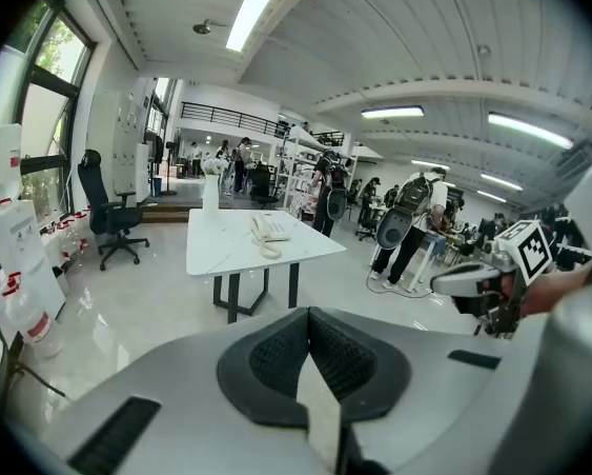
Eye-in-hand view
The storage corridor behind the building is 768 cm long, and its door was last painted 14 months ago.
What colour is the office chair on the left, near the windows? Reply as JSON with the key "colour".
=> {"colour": "black"}
how far between the spot at column 268, row 244 and the telephone located at column 268, row 226
=> The distance is about 0.12 m.
Which is farther from the spot the photo was taken from, the spot at column 268, row 244 or the spot at column 256, row 189?
=> The more distant is the spot at column 256, row 189.
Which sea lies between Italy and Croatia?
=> The Adriatic Sea lies between Italy and Croatia.
Guess how far the telephone located at column 268, row 226 is from the lens.
=> 0.77 m, roughly.
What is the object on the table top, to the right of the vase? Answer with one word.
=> Telephone
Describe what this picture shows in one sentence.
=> A wide view of a bright, busy workspace shows a gripper in the foreground, a white table with a vase and a telephone on it, and several people wearing backpacks or working further back.
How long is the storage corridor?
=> The storage corridor is 768 cm long.
How much distance lies between the spot at column 304, row 213 and the spot at column 366, row 136, point to point?
=> About 3.71 m apart.
